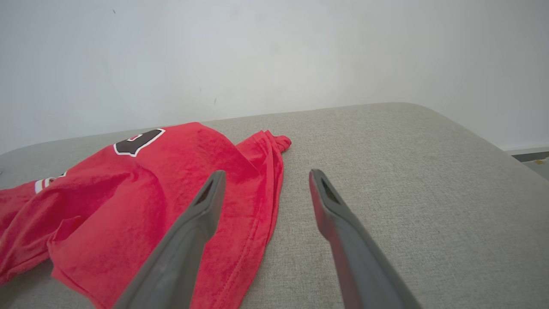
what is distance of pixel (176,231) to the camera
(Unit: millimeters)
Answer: 72
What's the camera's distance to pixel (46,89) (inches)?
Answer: 22.6
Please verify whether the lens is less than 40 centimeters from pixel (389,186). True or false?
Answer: true
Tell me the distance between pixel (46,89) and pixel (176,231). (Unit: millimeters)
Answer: 853
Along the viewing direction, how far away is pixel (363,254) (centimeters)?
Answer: 6.7
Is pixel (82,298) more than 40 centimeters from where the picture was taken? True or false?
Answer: false
